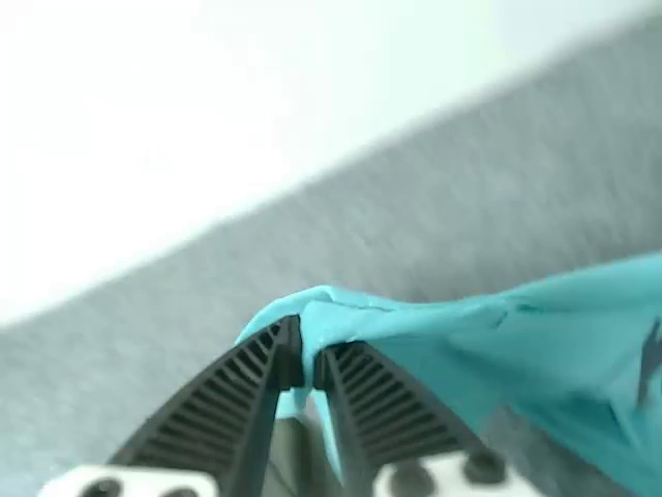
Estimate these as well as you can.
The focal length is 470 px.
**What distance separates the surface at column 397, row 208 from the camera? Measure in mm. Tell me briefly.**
That's 444 millimeters.

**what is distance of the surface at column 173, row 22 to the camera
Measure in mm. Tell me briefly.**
The depth is 366 millimeters.

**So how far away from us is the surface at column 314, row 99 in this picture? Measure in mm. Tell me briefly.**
It's 451 millimeters away.

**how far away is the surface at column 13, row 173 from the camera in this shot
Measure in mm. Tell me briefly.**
Looks like 418 millimeters.

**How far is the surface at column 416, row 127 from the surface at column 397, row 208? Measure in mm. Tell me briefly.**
It comes to 106 millimeters.

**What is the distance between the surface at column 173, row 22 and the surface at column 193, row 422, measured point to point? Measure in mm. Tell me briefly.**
Roughly 361 millimeters.

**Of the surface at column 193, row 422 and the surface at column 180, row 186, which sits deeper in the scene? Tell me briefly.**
The surface at column 180, row 186 is more distant.

